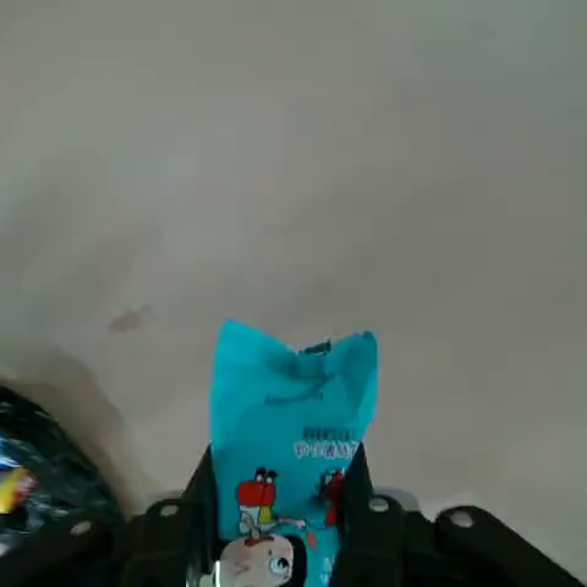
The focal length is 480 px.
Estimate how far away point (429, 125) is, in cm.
39.4
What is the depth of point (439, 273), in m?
0.448
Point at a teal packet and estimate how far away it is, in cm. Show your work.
Pixel: (292, 412)
Edge pixels: (212, 453), (348, 464)
Span in pixels = sqrt((348 - 212)**2 + (464 - 453)**2) = 136 px
Physical span ~ 3.8 cm
Depth = focal length * physical span / span in pixels = 480 * 3.8 / 136 = 13.4 cm
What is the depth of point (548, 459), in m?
0.506
